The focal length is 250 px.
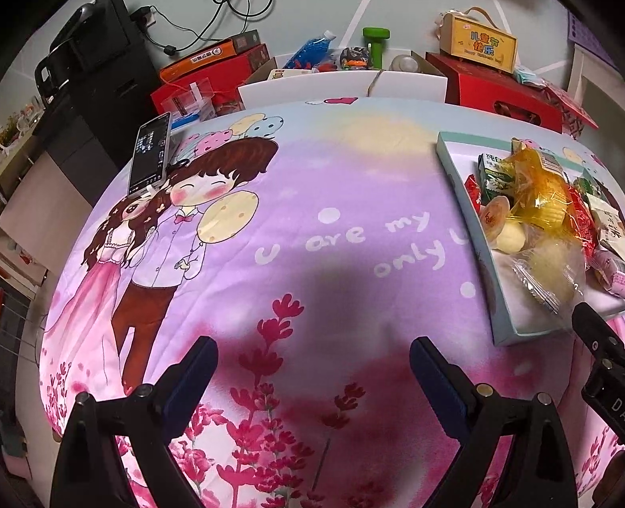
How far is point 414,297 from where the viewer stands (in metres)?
0.16

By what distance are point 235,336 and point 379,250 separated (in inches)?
5.03

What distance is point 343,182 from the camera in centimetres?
23.5

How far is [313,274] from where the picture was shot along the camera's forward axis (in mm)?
185

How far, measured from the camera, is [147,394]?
0.195 feet

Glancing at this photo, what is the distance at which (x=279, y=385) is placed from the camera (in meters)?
0.14

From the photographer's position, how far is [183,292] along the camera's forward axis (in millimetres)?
195

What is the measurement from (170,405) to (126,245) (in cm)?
27.8

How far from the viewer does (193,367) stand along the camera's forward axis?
81 mm

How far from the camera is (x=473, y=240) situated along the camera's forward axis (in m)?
0.17

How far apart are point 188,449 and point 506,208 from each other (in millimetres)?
297

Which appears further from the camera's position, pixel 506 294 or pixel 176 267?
pixel 176 267

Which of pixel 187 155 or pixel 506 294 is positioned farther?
pixel 187 155

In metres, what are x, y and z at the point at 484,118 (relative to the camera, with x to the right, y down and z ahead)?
(0.295, -0.242, 0.299)

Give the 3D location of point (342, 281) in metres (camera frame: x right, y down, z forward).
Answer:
(0.022, 0.020, 0.178)

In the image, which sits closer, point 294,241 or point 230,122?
point 294,241

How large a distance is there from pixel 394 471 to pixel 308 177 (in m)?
0.26

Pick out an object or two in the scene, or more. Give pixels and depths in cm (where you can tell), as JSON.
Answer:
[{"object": "yellow cellophane pack", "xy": [541, 192]}, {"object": "shallow teal-rimmed box", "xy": [469, 218], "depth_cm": 17.8}, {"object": "green dumbbell", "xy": [374, 39]}, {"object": "phone", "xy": [151, 154], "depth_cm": 31.0}, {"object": "clear-wrapped pale bun", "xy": [548, 268]}]
